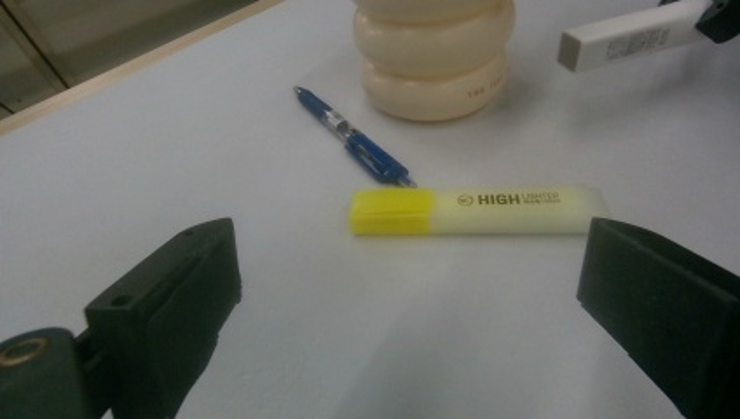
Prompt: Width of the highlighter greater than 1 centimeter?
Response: yes

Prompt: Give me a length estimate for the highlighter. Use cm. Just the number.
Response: 12.1

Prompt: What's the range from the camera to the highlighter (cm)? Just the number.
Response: 17.6

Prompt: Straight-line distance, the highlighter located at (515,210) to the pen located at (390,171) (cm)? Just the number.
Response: 7.1

